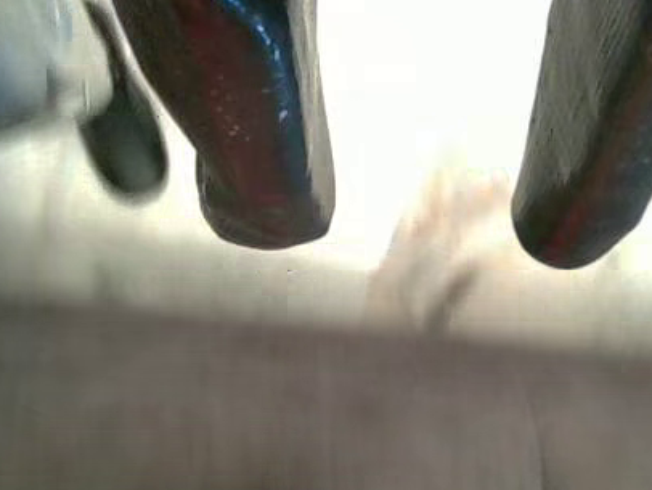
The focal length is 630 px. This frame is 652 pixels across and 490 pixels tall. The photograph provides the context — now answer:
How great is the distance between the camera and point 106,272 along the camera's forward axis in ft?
2.107

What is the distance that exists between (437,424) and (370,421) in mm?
35

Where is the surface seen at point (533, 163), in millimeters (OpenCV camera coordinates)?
(28, -11, 85)

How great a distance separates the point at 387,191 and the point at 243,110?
2.030 feet

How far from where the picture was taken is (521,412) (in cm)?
32.5

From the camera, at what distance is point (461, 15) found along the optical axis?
66.4cm

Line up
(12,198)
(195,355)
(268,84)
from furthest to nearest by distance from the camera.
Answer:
(12,198) > (195,355) > (268,84)

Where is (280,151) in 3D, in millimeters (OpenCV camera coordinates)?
(-5, -10, 69)

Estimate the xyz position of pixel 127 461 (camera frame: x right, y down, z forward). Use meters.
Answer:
(-0.080, 0.088, 0.260)

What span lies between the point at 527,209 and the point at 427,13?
61.9cm

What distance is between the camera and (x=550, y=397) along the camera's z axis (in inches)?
13.26

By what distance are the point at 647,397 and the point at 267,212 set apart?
13.50 inches

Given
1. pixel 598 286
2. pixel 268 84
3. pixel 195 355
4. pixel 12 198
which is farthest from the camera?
pixel 598 286

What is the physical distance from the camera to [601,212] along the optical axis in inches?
3.08

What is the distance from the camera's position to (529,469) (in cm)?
30.7

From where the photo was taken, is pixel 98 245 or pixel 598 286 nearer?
pixel 98 245

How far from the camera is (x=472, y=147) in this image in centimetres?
68.8

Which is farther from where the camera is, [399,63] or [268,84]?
[399,63]

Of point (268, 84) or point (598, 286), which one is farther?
point (598, 286)

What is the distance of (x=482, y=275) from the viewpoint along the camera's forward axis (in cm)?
71.0

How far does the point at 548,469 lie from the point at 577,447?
0.021m

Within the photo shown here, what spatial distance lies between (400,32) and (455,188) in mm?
175

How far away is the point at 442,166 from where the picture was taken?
0.683m
